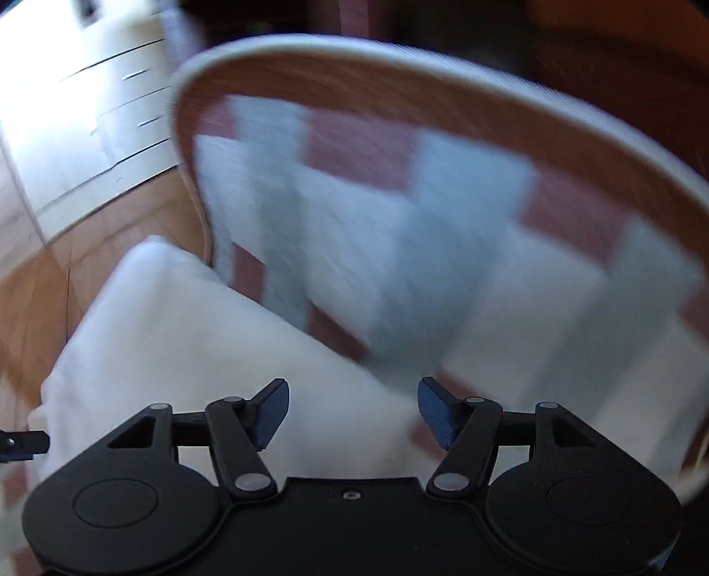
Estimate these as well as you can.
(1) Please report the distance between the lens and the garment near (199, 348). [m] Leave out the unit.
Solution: 0.231
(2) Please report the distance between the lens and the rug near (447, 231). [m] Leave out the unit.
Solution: 0.156
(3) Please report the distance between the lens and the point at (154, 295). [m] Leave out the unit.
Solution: 0.271
